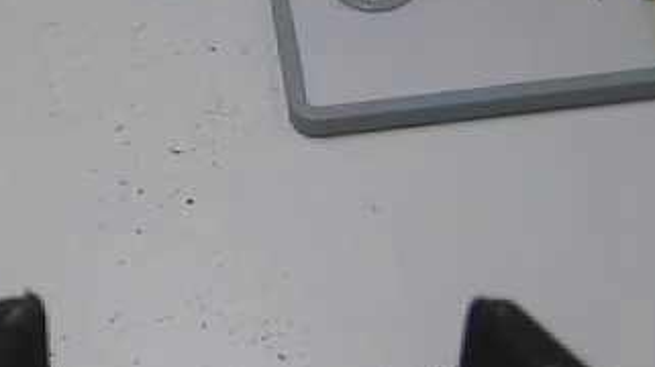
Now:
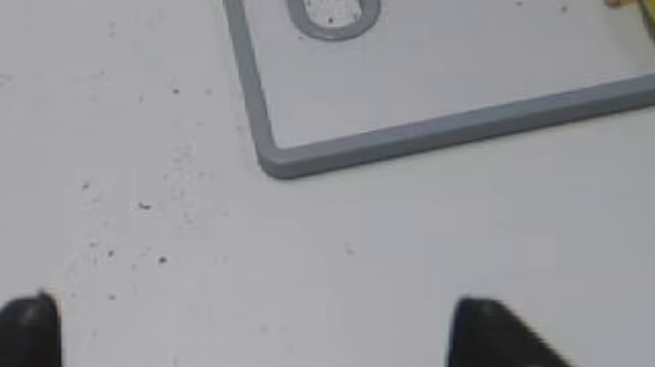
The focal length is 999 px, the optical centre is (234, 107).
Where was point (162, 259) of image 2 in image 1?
[190, 201]
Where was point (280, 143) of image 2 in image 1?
[313, 102]
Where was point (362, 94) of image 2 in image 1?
[396, 62]
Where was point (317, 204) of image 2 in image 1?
[345, 163]
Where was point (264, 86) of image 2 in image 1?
[300, 49]
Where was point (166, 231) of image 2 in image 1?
[195, 177]
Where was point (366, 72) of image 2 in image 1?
[401, 42]
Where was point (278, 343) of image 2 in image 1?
[299, 289]
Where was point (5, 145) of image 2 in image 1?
[42, 87]
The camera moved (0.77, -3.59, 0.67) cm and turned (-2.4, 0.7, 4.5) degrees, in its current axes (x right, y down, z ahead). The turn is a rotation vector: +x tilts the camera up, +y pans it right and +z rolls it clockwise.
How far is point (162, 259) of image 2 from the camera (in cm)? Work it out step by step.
Match in image 1: (190, 201)
Lens distortion: small
Without the rotation = (190, 201) rotated by (2.4, -0.7, -4.5) degrees = (184, 163)
Parallax in y = 163 − 259 = -96 px
Pixels from centre = 163 − 107 = 56 px
Depth = (focal length × move down − pixels from centre × move ahead) ÷ parallax = (999 × (-3.59) − 56 × 0.67) ÷ (-96) = (-3586.41 − 37.52) ÷ (-96) = -3623.93 ÷ (-96) = 37.7 cm
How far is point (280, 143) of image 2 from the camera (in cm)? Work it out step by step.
Match in image 1: (313, 102)
Lens distortion: small
Without the rotation = (313, 102) rotated by (2.4, -0.7, -4.5) degrees = (299, 54)
Parallax in y = 54 − 143 = -89 px
Pixels from centre = 54 − 107 = -53 px
Depth = (focal length × move down − pixels from centre × move ahead) ÷ parallax = (999 × (-3.59) − (-53) × 0.67) ÷ (-89) = (-3586.41 − (-35.51)) ÷ (-89) = -3550.9 ÷ (-89) = 39.9 cm
